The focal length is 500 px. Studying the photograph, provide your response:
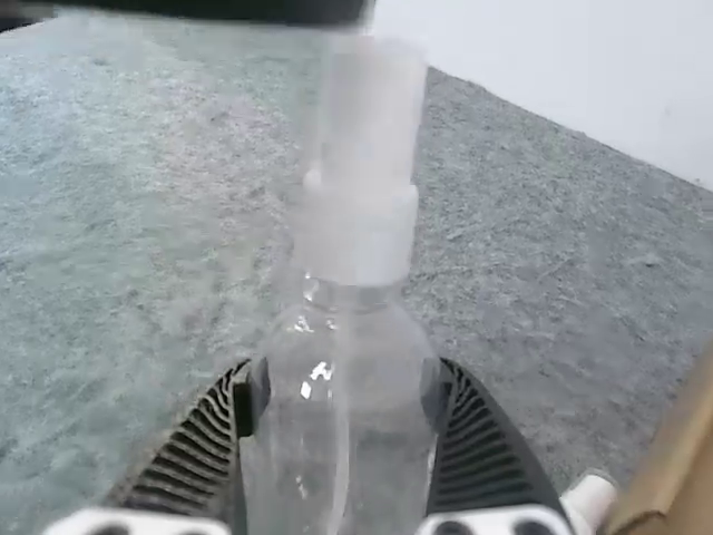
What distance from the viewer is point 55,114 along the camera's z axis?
1.336ft

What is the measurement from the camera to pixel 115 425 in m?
0.234

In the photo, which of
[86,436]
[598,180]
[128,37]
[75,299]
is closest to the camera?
[86,436]

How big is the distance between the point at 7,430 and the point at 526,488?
24.4cm

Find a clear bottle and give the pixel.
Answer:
[348, 402]

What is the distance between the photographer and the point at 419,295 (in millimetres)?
299

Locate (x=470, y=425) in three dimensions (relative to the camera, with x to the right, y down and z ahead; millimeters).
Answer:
(20, 30, 97)

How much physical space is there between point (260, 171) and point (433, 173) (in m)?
0.131

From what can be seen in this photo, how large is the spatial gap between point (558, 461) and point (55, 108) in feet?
1.464

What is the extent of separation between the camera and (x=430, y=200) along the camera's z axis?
1.185ft

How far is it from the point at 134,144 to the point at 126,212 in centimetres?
8.1

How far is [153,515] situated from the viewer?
2.76 inches

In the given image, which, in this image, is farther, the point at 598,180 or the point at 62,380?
the point at 598,180

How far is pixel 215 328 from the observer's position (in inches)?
10.79

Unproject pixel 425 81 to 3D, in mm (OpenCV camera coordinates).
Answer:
(54, -173, 466)

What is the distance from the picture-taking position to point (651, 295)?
311 millimetres

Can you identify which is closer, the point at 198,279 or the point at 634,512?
the point at 634,512

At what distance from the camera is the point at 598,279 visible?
12.53 inches
